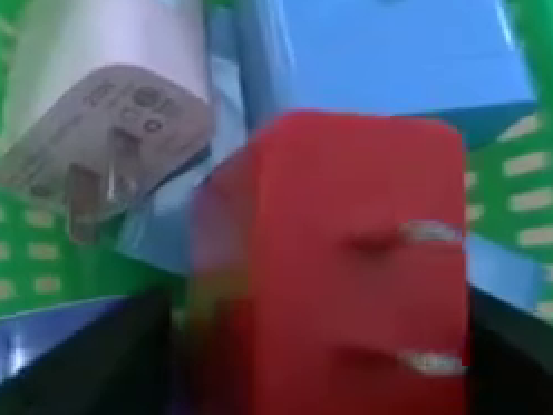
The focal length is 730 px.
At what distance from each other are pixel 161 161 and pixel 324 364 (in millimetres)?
56

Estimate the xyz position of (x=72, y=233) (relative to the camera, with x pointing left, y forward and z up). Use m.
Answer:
(0.037, 0.129, -0.005)

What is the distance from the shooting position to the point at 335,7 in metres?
0.124

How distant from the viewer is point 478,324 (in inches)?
3.64

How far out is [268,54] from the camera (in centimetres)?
12.3

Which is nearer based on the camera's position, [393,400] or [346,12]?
[393,400]

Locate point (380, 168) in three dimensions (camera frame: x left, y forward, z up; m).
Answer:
(-0.012, 0.087, 0.005)

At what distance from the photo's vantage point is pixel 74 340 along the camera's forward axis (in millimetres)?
84

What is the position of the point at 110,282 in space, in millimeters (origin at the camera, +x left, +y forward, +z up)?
(35, 149, -15)

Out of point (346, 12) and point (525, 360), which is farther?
point (346, 12)

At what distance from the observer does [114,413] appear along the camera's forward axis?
0.075 m

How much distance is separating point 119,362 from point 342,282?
2.7 centimetres

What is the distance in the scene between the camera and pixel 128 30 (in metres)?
0.120

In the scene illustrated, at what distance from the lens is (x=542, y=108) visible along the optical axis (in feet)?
0.425

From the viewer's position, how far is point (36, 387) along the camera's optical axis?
0.071 metres

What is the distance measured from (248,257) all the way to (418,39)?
5.8 cm

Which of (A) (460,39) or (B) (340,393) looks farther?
(A) (460,39)

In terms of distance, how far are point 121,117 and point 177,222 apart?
0.020 metres

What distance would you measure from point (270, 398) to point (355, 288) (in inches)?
0.62

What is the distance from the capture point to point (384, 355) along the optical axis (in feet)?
0.277

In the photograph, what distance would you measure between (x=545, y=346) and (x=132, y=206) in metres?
0.075
